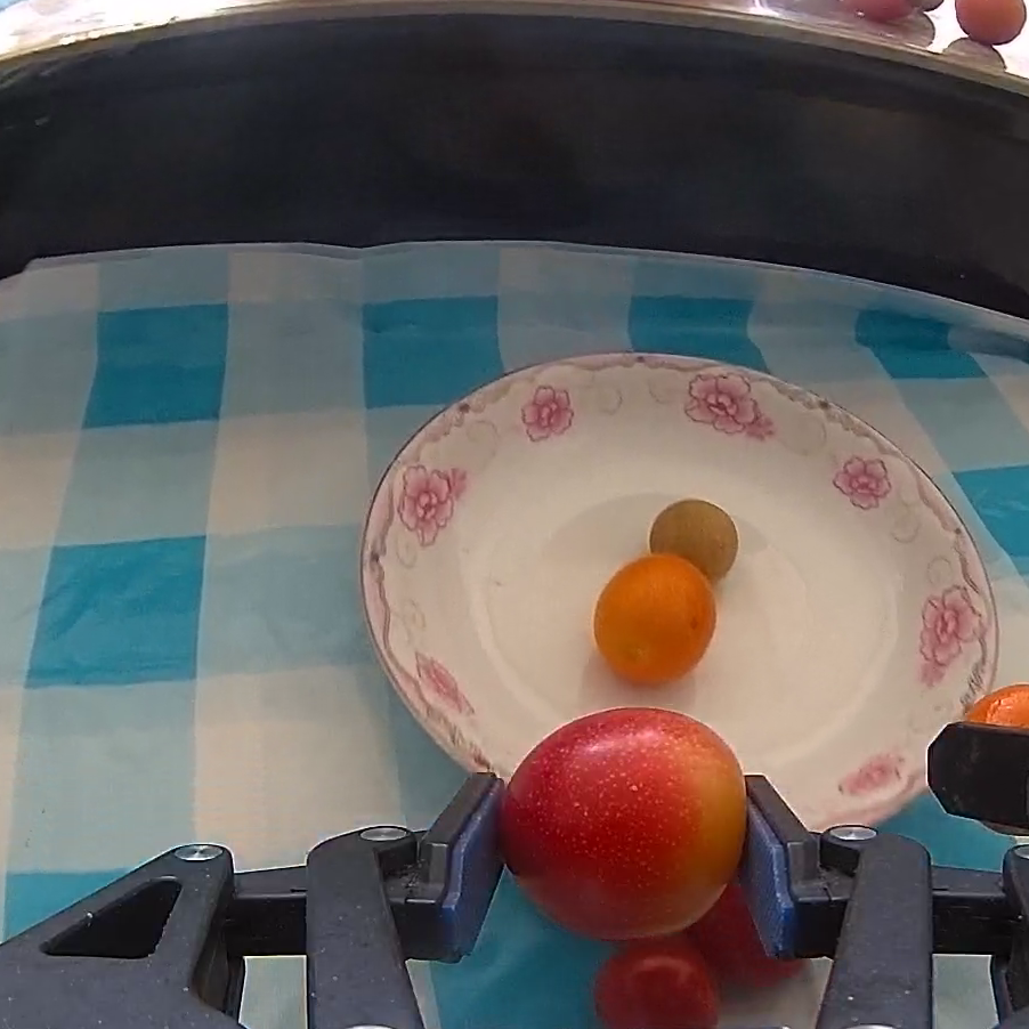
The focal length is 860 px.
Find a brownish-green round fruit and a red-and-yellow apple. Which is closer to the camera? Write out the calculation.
Brownish-green round fruit: pixel (694, 539), depth ≈ 25.1 cm
Red-and-yellow apple: pixel (625, 821), depth ≈ 12.3 cm
Depths: 12.3 < 25.1
Answer: red-and-yellow apple
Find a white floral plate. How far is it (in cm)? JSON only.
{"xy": [857, 742], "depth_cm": 22.8}
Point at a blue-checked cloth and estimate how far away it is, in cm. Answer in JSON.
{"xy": [114, 628], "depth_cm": 22.4}
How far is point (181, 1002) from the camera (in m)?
0.06
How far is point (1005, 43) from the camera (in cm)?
32.1
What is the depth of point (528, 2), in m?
0.23
